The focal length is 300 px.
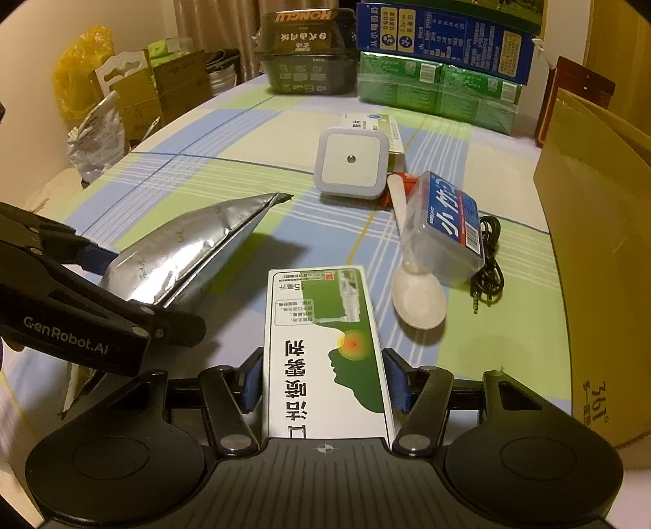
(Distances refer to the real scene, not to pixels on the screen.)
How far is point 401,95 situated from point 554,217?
321 millimetres

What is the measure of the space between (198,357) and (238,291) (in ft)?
0.183

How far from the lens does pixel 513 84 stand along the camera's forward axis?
0.324 meters

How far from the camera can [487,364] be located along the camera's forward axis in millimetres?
164

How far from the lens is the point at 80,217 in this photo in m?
0.289

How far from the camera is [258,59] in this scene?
451 millimetres

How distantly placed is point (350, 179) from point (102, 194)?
0.329 m

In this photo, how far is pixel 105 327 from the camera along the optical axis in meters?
0.081

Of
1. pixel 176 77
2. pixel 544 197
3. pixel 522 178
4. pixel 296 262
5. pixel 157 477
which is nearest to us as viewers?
pixel 157 477

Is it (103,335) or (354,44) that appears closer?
(103,335)

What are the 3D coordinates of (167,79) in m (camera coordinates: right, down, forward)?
(-0.600, -0.777, 0.867)

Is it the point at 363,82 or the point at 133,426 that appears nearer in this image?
the point at 133,426

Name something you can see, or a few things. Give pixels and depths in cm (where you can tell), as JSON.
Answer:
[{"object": "cardboard box", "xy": [598, 228]}, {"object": "green box", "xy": [325, 338], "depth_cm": 13.0}]

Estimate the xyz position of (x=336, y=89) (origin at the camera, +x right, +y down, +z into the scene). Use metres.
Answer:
(0.024, -0.352, 0.481)

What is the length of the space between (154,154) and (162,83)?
0.810 m

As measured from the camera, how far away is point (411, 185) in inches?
10.04

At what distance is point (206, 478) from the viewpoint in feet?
0.154

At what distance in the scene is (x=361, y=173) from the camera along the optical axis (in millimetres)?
254
